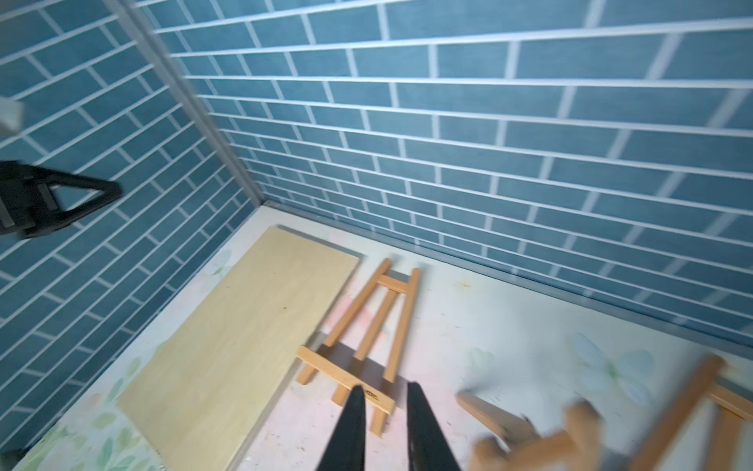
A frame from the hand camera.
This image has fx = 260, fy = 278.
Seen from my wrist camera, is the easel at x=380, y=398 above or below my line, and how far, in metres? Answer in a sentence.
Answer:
From the hand camera's perspective, the easel at x=380, y=398 is offset from the gripper centerline by 0.293 m down.
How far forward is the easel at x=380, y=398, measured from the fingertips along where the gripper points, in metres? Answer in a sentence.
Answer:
For the fingertips to be even with the easel at x=380, y=398, the arm must advance 0.202 m.
